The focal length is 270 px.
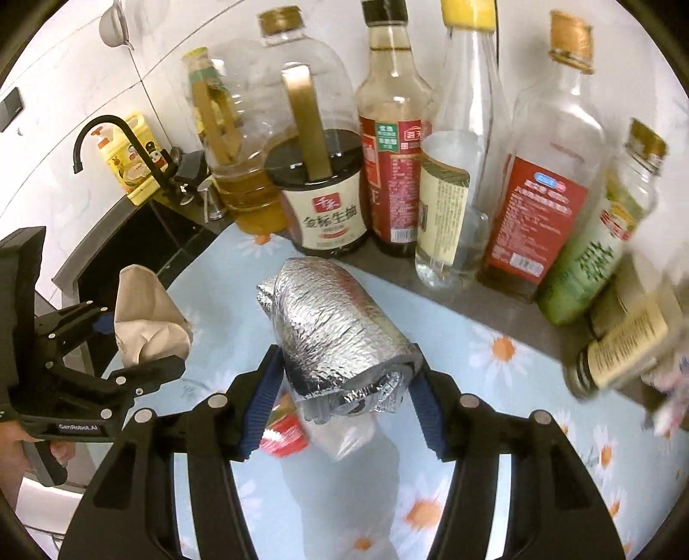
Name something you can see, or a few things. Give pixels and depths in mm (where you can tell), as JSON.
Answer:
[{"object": "yellow soap bottle", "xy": [129, 155]}, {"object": "red wrapper", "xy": [283, 435], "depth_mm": 177}, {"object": "silver foil roll", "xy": [332, 328], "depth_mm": 95}]

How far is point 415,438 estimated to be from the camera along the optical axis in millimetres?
174

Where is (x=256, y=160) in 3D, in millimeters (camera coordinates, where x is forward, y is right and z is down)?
(259, -95, -140)

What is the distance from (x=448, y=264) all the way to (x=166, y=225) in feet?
2.328

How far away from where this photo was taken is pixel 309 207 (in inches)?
9.26

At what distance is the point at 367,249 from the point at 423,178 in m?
0.133

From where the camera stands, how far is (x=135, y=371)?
117mm

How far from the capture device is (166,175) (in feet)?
1.633

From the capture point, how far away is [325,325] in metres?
0.097

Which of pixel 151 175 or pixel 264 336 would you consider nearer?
pixel 264 336

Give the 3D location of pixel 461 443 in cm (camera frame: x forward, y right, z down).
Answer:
(5.9, 3.4, 4.5)

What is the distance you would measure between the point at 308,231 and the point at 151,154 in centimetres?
55.2

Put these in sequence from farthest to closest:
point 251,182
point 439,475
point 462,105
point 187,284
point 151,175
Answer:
point 151,175
point 187,284
point 251,182
point 439,475
point 462,105

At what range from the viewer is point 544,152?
117 millimetres

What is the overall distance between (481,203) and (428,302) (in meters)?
0.110

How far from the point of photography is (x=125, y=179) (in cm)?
46.3

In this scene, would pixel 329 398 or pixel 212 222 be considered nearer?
pixel 329 398

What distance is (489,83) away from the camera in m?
0.101
